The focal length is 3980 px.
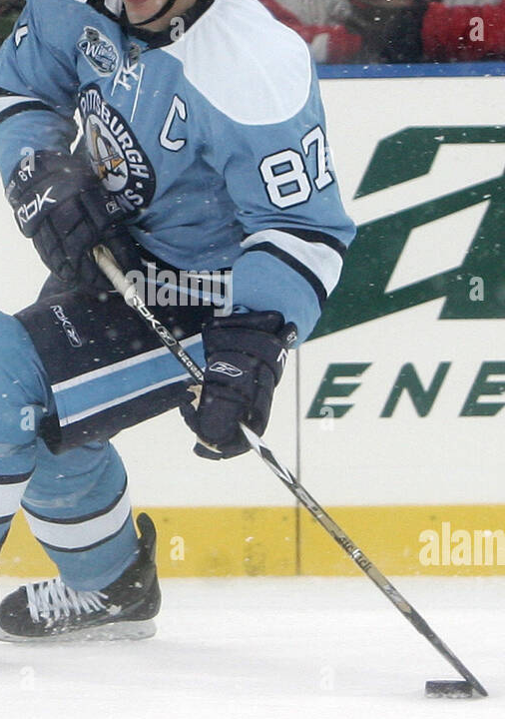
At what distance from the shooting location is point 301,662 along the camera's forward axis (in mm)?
6271

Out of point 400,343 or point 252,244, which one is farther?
point 400,343

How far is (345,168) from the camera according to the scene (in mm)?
7632

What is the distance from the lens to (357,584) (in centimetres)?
760

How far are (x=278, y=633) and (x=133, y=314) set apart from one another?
0.69 metres

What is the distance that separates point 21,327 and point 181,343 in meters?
0.31

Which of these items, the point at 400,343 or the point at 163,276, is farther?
the point at 400,343

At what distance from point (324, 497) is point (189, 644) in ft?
3.67

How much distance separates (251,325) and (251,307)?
68 mm

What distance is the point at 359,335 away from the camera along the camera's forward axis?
7650mm

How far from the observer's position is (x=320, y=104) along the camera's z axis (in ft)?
20.9

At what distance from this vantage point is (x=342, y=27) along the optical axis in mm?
7790

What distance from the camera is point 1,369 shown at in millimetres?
6162

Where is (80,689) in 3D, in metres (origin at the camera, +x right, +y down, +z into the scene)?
(-0.25, 0.49, 5.89)

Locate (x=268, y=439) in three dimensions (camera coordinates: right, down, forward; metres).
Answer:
(0.03, 0.15, 7.60)

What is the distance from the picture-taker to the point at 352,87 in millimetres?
7662

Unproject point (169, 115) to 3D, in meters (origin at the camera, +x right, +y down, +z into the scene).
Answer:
(-0.13, -0.38, 6.27)

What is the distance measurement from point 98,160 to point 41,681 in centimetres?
94

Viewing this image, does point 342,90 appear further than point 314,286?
Yes

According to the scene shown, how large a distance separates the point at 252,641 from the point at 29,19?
1.10m

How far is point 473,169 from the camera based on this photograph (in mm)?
7675
